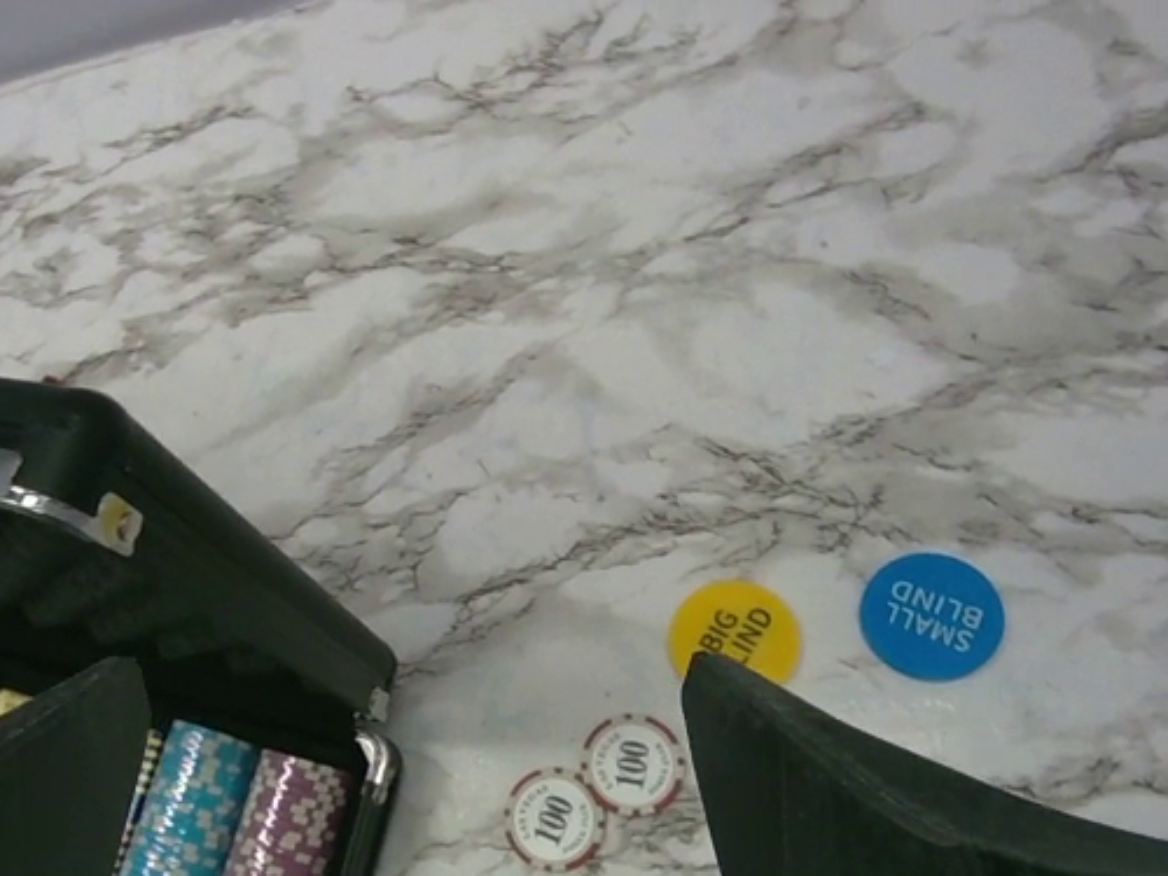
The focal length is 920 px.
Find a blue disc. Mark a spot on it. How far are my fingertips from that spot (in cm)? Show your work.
Where the fingertips would meet: at (412, 677), depth ≈ 14.9 cm
Blue disc: at (928, 610), depth ≈ 35.0 cm
Forward = object depth - fingertip depth = 35.0 - 14.9 = 20.1 cm
Right of the fingertips ≈ 19.0 cm
Down from the fingertips ≈ 0.1 cm
Straight-line distance = √(forward² + right² + down²) = √(20.1² + 19.0² + 0.1²) = 27.7 cm
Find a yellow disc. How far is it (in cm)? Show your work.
Pixel: (737, 620)
Edge pixels: (671, 626), (800, 632)
Span in pixels = √((800 - 671)² + (632 - 626)²) = 129 px
Physical span ≈ 5.0 cm
Depth = focal length · physical span / span in pixels = 920 · 5.0 / 129 = 35.7 cm
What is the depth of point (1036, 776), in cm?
32.4
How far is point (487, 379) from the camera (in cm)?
44.1
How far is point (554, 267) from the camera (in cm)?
45.3
